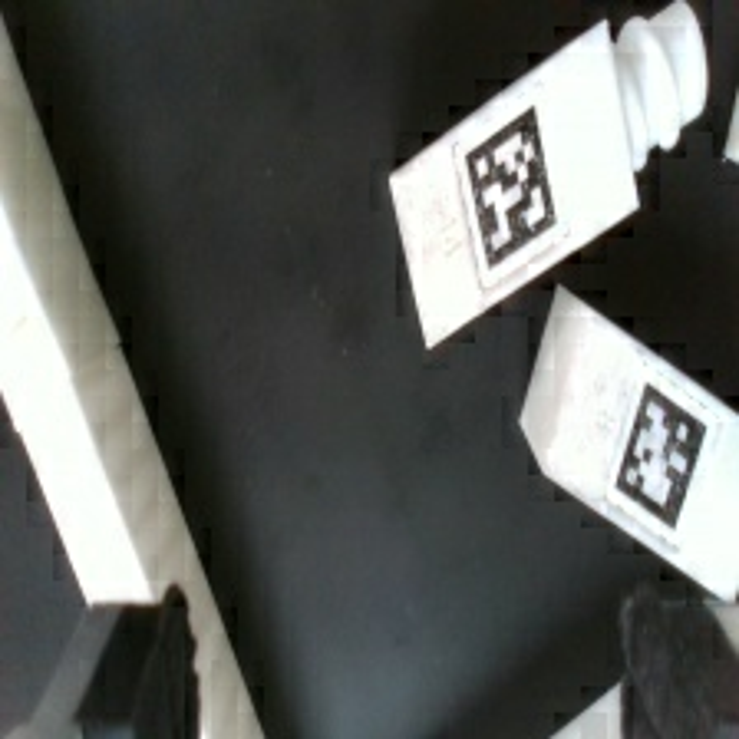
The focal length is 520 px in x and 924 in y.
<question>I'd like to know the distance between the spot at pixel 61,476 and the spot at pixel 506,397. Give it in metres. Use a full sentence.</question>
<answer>A string stretched from the spot at pixel 61,476 to the spot at pixel 506,397 would measure 0.146 m.</answer>
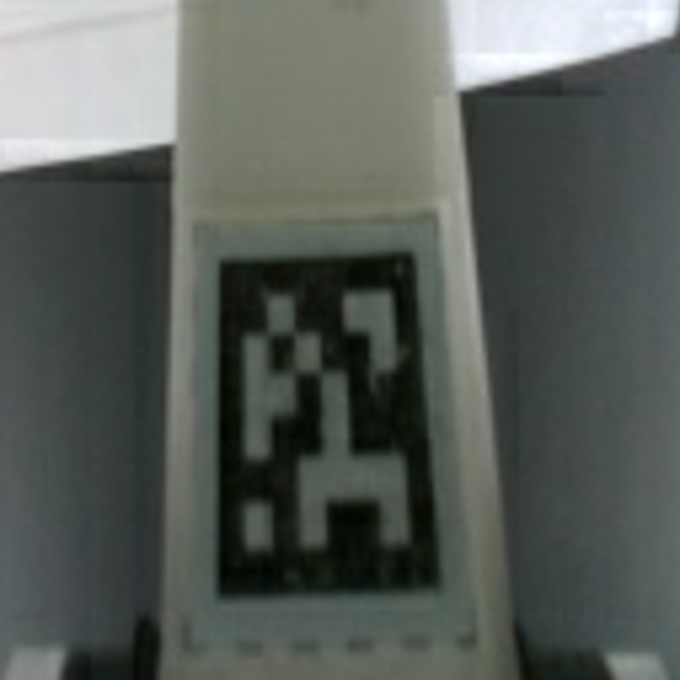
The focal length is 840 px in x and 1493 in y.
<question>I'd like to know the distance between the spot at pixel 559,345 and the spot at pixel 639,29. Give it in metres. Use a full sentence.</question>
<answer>A string stretched from the spot at pixel 559,345 to the spot at pixel 639,29 would measure 0.105 m.</answer>
